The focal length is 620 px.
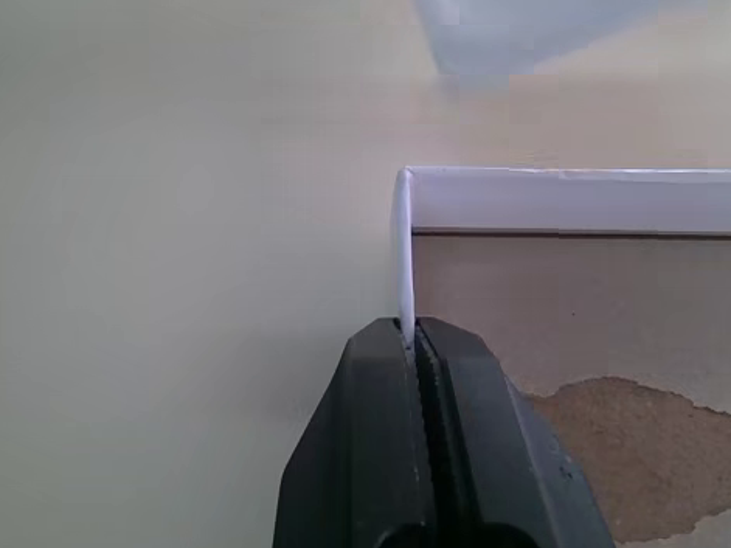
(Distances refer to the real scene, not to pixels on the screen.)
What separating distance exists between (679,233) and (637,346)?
0.100 feet

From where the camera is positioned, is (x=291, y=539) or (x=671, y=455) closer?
(x=291, y=539)

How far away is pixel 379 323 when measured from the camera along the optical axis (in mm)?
89

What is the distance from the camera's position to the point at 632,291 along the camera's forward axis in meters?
0.12

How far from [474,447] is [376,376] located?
0.01 metres

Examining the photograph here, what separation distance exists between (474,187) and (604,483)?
5.6cm

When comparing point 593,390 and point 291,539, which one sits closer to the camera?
point 291,539

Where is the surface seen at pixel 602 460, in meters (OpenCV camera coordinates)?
(0.041, 0.032, 0.104)

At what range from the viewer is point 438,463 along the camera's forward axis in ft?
0.21

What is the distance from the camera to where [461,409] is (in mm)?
67

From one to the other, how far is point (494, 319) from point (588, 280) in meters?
0.02

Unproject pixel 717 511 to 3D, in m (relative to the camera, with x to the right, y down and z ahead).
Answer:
(0.058, 0.039, 0.100)

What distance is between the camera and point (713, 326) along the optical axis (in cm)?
12.0

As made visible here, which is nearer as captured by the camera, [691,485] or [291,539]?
[291,539]

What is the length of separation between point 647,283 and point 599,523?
3.04 inches

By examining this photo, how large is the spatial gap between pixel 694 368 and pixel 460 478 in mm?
75

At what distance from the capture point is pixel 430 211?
0.12 metres

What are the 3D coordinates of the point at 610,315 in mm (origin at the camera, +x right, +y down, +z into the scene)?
(48, 8, 120)

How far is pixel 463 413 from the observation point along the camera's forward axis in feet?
0.22

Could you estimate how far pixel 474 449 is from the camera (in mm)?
62

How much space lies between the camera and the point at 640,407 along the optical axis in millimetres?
110
